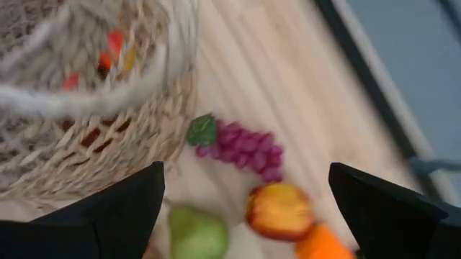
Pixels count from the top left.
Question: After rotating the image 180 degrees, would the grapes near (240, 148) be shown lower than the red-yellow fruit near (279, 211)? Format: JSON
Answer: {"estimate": "yes"}

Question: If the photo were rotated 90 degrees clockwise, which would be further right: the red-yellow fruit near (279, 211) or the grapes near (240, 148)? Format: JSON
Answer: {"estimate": "the grapes"}

